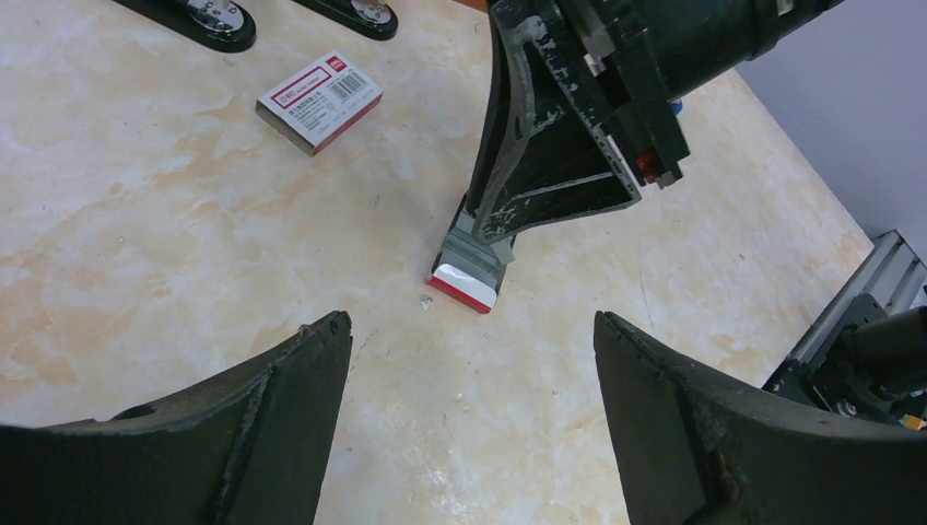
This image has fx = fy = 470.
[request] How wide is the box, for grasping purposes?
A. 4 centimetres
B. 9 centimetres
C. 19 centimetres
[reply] A
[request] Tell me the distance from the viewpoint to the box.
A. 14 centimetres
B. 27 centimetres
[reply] B
